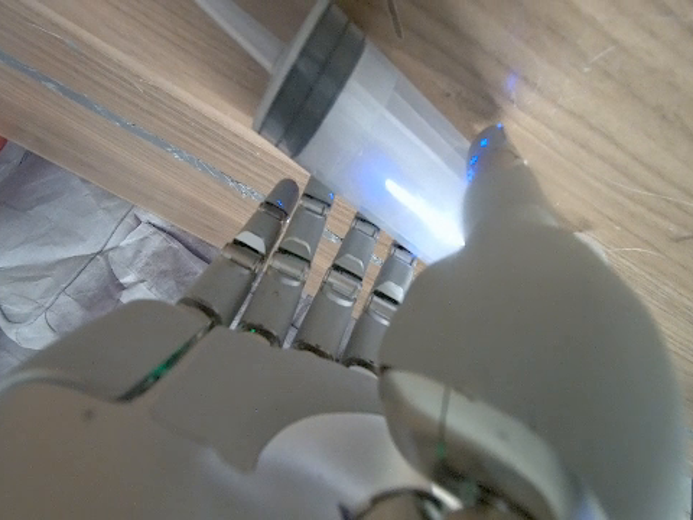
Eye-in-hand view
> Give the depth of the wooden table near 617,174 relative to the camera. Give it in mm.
134 millimeters
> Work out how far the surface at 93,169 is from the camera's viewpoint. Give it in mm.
402 millimeters
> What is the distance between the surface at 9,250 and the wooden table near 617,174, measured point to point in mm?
632 millimeters
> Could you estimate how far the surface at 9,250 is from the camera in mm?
418 millimeters
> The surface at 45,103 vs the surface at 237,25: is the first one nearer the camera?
no
